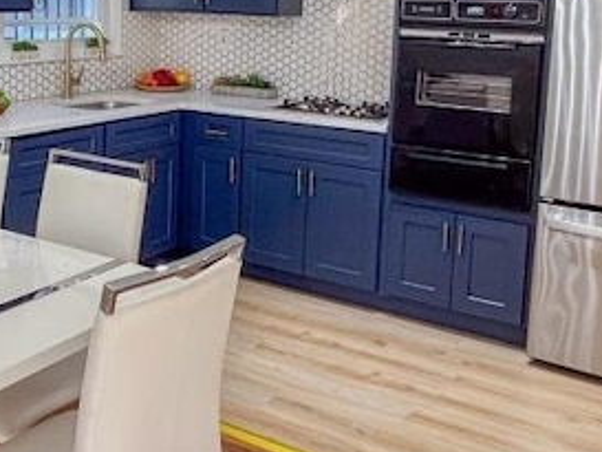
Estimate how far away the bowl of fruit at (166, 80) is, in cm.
500.0
